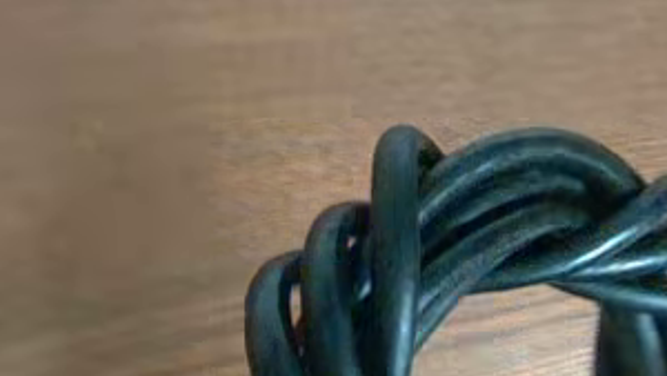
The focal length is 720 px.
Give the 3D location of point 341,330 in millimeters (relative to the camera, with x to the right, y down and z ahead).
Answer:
(1, 18, 91)

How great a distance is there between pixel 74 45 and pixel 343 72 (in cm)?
10.7

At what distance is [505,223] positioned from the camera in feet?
0.364

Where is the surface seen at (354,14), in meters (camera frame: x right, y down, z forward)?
(0.010, -0.075, 0.321)

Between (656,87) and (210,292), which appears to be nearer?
(210,292)

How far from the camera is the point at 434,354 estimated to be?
0.929 feet

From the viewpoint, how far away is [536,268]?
0.112 meters

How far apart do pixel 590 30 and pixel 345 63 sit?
133mm

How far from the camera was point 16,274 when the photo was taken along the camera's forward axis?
0.816 ft

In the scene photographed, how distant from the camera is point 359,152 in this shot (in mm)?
301

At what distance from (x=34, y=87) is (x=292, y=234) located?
10.9 centimetres

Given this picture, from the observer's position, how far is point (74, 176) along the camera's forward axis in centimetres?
26.5

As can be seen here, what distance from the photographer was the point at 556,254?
11.3cm

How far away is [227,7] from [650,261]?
22.7cm

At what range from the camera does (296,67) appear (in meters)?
0.305

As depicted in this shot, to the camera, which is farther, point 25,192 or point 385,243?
point 25,192

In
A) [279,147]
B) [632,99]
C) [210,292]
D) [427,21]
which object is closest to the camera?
[210,292]

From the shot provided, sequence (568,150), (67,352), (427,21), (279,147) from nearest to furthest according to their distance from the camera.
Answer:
(568,150) → (67,352) → (279,147) → (427,21)

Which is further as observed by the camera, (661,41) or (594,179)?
(661,41)

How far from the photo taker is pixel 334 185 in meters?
0.293

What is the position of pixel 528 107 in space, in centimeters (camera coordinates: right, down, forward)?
(9.0, -3.7, 33.3)

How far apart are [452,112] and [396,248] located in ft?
0.760

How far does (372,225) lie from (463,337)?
20.2 centimetres
